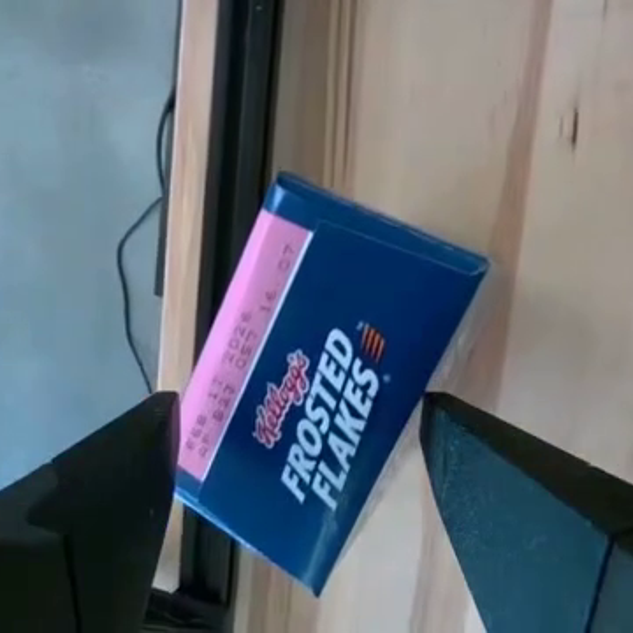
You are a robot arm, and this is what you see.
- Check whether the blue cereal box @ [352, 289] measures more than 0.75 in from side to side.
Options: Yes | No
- Yes
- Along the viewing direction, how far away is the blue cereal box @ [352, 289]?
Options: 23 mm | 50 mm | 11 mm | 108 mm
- 108 mm
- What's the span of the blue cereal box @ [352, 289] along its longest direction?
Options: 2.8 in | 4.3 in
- 2.8 in
